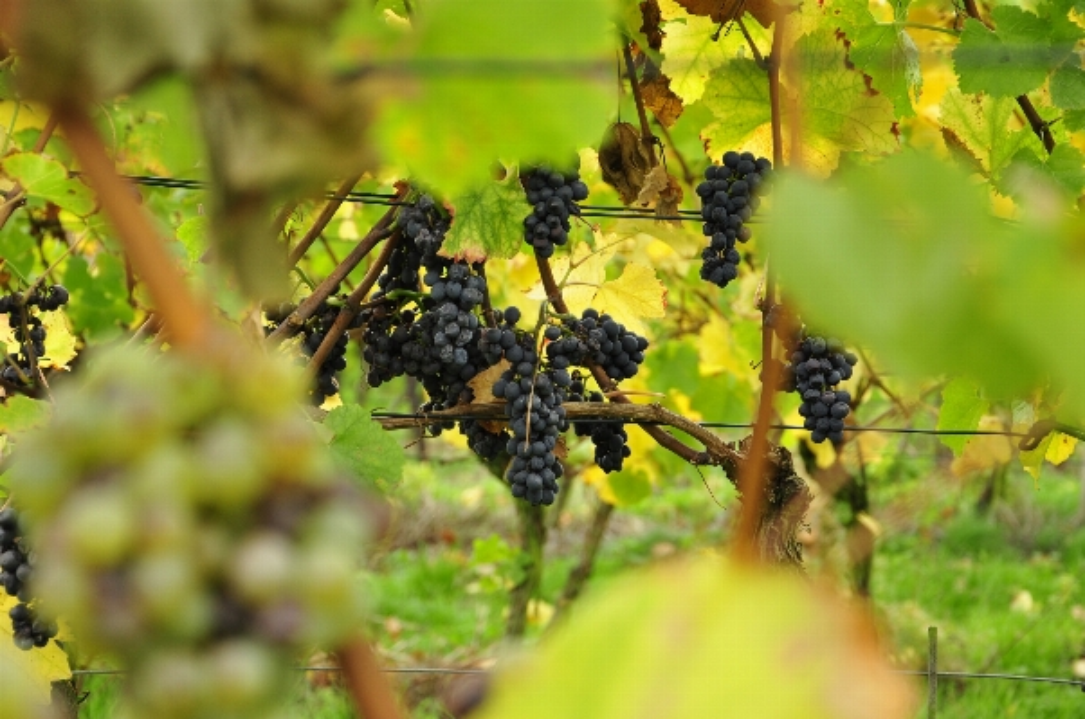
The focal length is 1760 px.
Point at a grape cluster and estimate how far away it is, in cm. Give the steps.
Pixel: (532, 422)
Endpoints: (528, 336), (537, 503)
Apparent size = sqrt((537 - 528)^2 + (503 - 336)^2) = 167 px
Actual size ≈ 14.5 cm
Distance = focal length * actual size / apparent size = 1760 * 14.5 / 167 = 152.8 cm
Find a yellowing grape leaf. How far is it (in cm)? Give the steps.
Pixel: (817, 105)
Endpoints: (705, 103), (893, 110)
Apparent size = sqrt((893 - 705)^2 + (110 - 103)^2) = 188 px
Actual size ≈ 17.1 cm
Distance = focal length * actual size / apparent size = 1760 * 17.1 / 188 = 160.1 cm
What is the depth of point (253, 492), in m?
0.715
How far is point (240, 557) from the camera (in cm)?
71.2
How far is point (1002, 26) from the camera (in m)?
1.465
